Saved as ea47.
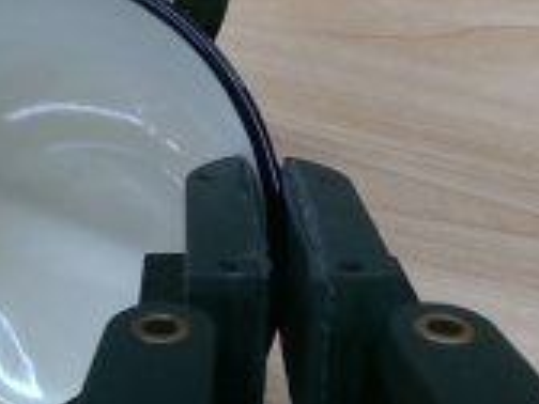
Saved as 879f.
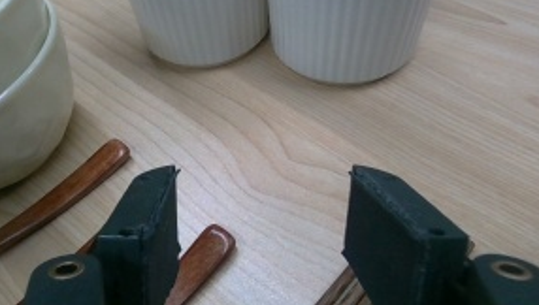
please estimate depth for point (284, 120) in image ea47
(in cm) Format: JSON {"estimate_cm": 21.4}
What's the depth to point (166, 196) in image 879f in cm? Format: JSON {"estimate_cm": 8.5}
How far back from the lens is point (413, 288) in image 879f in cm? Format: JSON {"estimate_cm": 7.6}
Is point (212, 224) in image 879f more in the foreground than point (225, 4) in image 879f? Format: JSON {"estimate": true}
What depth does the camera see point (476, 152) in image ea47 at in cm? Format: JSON {"estimate_cm": 20.7}
